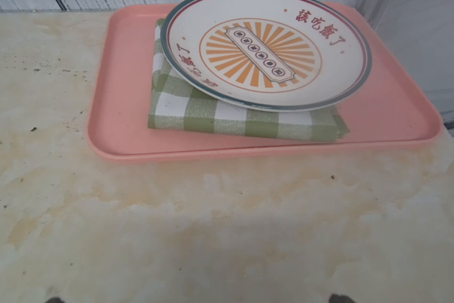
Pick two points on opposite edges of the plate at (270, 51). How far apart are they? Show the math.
Real size ≈ 18.3 cm
Edge pixels: (161, 35), (370, 64)
Apparent size = √((370 - 161)² + (64 - 35)²) = 211 px
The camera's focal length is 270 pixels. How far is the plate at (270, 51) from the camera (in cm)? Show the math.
Depth = focal length · real size / apparent size = 270 · 18.3 / 211 = 23.4 cm
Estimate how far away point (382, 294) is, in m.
0.16
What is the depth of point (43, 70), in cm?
27.1
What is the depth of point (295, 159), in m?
0.22
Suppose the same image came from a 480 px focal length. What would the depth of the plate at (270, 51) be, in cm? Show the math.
Depth = focal length · real size / apparent size = 480 · 18.3 / 211 = 41.6 cm
